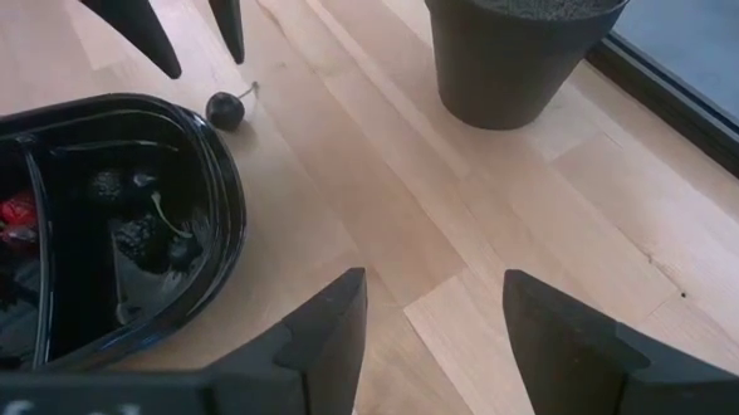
In gripper-forward terms, how far away is the tray seen at (221,189) from the tips (centimetres)? Round it.

10 centimetres

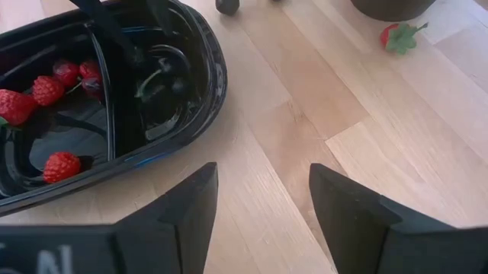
In gripper-forward terms, how far away is the strawberry seen at (397,37) from the tips (centimetres)? Round it.

14 centimetres

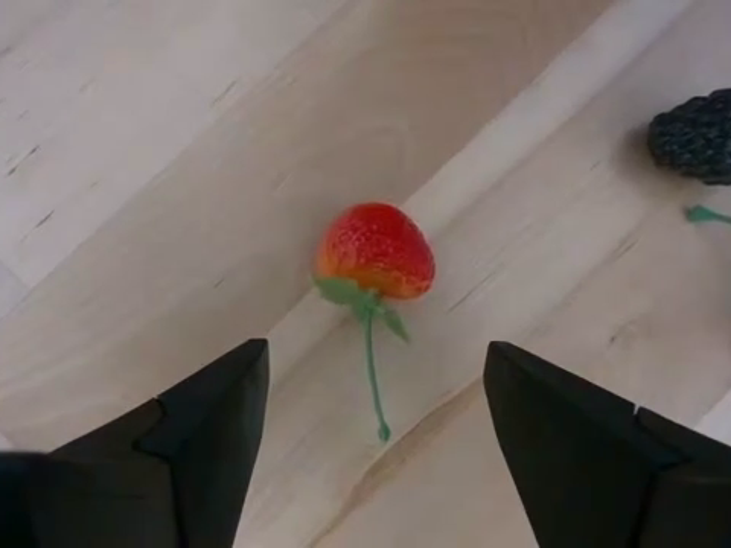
In gripper-forward terms, how far away is the blackberry from the tips (centimetres)? Round it.

2 centimetres

